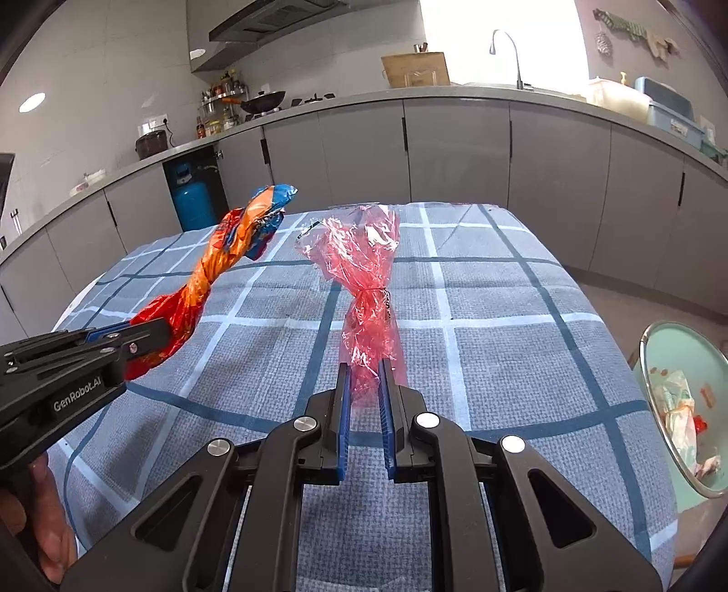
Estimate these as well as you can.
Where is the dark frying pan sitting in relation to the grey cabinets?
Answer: The frying pan is on top of the counter above the grey cabinets.
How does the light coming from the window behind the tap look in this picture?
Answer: The window is very bright and overexposed to almost pure white.
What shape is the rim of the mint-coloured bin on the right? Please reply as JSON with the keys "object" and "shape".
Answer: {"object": "bin rim", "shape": "round"}
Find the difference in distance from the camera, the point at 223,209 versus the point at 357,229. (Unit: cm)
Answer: About 160.8 centimetres.
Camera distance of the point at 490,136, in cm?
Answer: About 85.0 centimetres.
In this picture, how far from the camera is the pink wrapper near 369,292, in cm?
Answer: About 14.1 centimetres.
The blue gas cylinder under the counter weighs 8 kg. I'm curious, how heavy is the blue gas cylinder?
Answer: 8 kg
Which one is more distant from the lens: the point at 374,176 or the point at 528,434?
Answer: The point at 374,176.
